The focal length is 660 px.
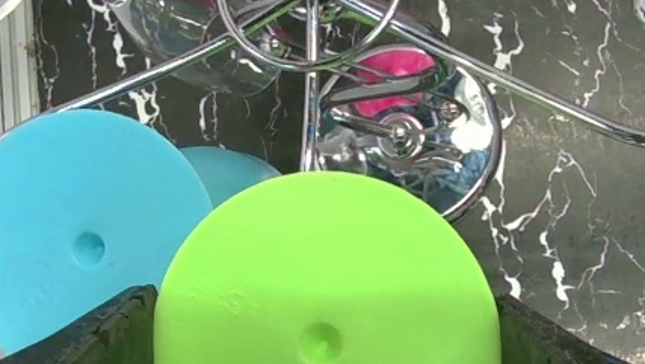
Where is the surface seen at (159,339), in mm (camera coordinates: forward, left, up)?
(139, 35, -34)

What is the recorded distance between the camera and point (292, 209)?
13.7 cm

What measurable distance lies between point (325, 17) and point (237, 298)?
9.5cm

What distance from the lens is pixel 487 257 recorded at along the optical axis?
1.585 ft

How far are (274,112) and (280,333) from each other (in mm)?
403

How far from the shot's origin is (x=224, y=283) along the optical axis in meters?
0.137

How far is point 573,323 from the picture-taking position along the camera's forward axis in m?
0.467

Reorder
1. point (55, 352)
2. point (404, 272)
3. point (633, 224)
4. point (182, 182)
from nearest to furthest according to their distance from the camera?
point (55, 352) < point (404, 272) < point (182, 182) < point (633, 224)

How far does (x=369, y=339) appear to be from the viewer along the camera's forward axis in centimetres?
13.3

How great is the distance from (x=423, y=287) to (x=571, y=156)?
1.252ft

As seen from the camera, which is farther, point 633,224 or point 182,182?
point 633,224

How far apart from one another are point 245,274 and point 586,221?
0.394 metres

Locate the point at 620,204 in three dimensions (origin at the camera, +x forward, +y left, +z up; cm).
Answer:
(46.7, -21.5, -1.7)

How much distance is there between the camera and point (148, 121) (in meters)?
0.549

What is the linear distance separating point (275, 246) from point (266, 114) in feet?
1.311

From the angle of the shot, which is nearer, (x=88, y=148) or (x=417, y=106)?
(x=88, y=148)

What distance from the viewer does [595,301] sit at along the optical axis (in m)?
0.465

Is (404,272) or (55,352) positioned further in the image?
(404,272)

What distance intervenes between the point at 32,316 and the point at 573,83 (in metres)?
0.416

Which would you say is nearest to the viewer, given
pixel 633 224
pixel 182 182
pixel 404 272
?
pixel 404 272

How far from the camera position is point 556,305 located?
1.542 feet

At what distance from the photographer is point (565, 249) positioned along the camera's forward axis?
18.58 inches

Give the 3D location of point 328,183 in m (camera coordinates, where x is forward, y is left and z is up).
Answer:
(0.138, -0.001, -0.001)
